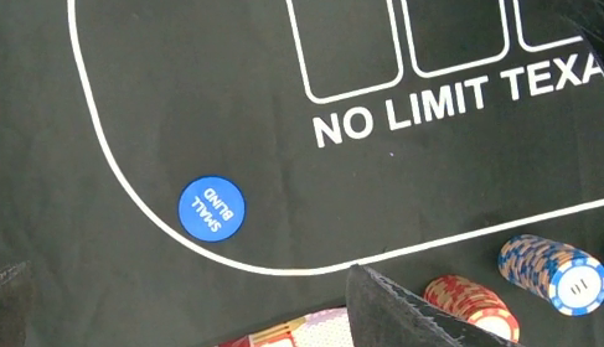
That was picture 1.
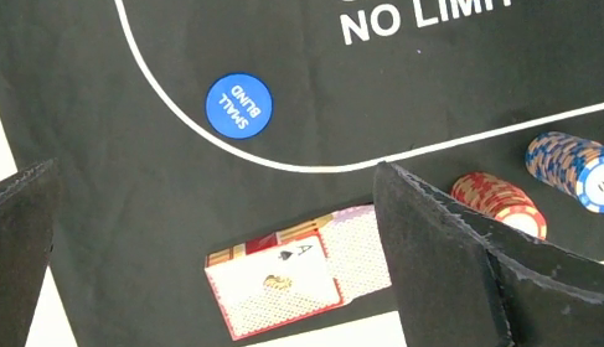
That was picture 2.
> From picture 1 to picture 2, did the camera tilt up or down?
down
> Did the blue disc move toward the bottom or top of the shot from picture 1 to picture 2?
top
